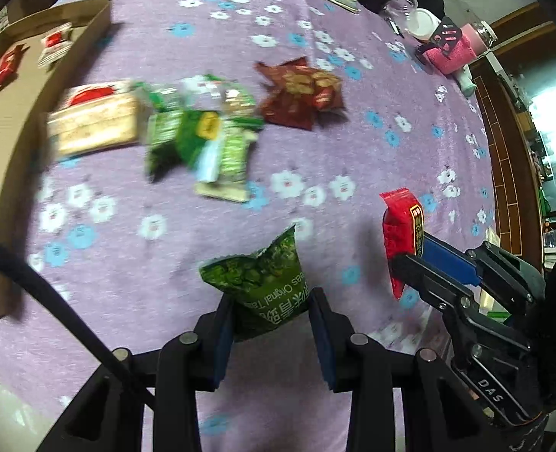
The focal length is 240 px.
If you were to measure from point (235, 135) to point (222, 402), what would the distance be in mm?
189

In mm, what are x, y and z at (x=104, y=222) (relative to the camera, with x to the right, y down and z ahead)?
(-116, -4, 126)

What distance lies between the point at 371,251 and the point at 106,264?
210mm

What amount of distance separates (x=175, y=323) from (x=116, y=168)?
114 mm

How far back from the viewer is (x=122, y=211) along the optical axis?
0.434 ft

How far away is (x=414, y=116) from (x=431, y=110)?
6.5 cm

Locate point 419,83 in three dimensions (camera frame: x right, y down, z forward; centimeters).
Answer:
(23.1, -23.6, 28.2)

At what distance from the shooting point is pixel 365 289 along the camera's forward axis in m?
0.19

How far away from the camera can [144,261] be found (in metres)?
0.13

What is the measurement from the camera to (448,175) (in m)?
0.26

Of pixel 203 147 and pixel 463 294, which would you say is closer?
pixel 463 294

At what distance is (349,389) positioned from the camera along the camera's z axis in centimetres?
6.3

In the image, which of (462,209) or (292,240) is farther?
(462,209)

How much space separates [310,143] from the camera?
0.624 ft

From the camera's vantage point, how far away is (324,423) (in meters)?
0.16

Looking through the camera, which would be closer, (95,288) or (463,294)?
(463,294)

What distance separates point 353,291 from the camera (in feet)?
0.61

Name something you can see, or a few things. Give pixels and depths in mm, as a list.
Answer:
- green packet (265,286): 102 mm
